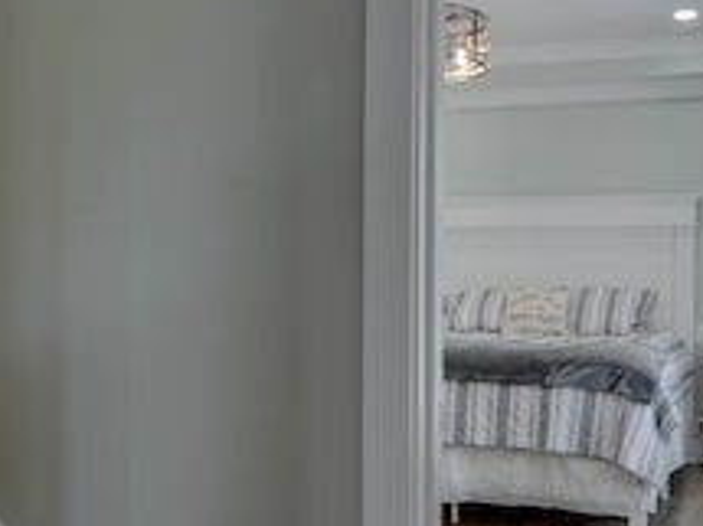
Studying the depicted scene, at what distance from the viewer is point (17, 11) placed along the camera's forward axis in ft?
6.16

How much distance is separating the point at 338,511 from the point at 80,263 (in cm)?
70

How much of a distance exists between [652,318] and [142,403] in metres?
4.47

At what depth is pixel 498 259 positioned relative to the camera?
6.09 m

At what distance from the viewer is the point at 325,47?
158cm

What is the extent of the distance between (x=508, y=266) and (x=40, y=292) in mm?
4543

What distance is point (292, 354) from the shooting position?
1.60 m

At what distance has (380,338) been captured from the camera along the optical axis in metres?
1.49

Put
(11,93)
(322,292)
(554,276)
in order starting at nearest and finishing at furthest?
(322,292) < (11,93) < (554,276)

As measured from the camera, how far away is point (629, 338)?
5.01m

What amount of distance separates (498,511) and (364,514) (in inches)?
120

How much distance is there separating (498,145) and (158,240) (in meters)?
4.69

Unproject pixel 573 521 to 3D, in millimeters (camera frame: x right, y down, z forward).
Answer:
(1100, 1263, 4116)

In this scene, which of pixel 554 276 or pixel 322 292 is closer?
pixel 322 292

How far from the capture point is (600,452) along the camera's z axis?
3.65 metres

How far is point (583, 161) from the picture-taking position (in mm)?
5839

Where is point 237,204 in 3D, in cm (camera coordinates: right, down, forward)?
(-19, -10, 166)

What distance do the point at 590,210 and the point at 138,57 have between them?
4.46 metres

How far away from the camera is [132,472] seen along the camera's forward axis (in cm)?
175

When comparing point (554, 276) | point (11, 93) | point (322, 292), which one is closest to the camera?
point (322, 292)

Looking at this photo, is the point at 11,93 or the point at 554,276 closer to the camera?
the point at 11,93

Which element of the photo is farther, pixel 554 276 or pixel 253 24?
pixel 554 276

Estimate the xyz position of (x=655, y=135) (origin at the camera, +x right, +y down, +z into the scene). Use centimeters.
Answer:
(205, -85, 559)
